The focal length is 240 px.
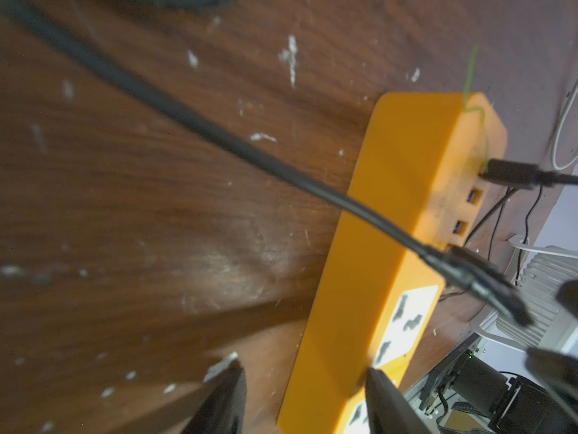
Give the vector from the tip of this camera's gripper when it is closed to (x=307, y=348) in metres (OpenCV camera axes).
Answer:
(0.003, -0.002, 0.012)

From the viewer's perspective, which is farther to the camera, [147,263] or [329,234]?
[329,234]

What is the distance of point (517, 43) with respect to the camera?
13.5 cm

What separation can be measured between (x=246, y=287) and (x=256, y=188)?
0.03 meters

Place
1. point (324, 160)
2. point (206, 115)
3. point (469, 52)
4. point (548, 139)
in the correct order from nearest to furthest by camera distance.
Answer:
point (206, 115) → point (324, 160) → point (469, 52) → point (548, 139)

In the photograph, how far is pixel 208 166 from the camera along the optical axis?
0.216ft

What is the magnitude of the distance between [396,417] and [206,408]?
0.05 metres

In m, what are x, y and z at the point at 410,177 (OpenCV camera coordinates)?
(0.039, -0.012, 0.077)

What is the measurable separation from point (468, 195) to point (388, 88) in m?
0.05

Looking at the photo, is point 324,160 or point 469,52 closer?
point 324,160

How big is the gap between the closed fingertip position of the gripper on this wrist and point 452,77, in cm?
13.7

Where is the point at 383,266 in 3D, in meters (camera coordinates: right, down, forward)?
(0.033, 0.016, 0.081)

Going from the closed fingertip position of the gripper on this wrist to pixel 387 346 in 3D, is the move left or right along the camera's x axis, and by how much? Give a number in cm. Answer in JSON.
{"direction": "right", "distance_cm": 3.2}

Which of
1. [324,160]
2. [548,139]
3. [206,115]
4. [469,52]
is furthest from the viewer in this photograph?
[548,139]

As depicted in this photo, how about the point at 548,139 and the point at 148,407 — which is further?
the point at 548,139

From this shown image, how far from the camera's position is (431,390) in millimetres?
311

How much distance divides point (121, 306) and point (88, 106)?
4.4 cm

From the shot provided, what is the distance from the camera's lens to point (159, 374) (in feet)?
0.25

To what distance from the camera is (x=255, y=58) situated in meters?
0.06

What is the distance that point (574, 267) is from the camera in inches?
9.65

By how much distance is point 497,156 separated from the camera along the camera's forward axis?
0.09 meters

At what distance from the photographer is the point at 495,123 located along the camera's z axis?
0.268 feet

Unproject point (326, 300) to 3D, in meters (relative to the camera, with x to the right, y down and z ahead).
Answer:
(0.015, 0.032, 0.098)

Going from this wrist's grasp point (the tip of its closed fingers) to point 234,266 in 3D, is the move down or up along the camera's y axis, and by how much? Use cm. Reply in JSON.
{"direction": "up", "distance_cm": 4.1}

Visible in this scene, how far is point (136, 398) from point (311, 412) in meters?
0.07

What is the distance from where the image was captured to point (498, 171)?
84mm

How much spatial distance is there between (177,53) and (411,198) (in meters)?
0.07
